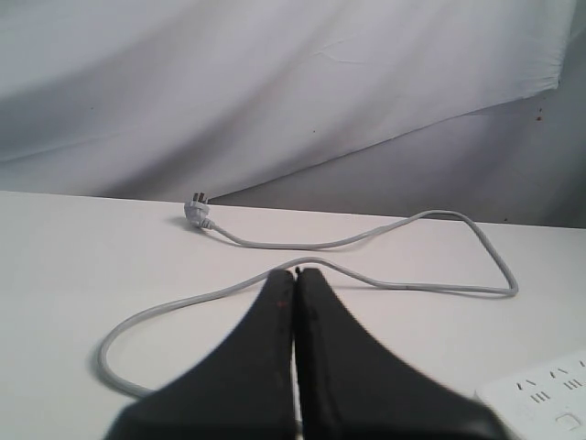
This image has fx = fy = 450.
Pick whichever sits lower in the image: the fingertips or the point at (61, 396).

In the image, the point at (61, 396) appears lower than the fingertips.

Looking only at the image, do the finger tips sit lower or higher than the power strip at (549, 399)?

The finger tips are higher in the image.

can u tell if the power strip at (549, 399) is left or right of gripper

Hmm, right.

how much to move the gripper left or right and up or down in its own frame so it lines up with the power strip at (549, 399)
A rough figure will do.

Move 0.21 meters right and 0.21 meters down.

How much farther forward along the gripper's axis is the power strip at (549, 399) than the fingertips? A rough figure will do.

0.19 meters from the fingertips.

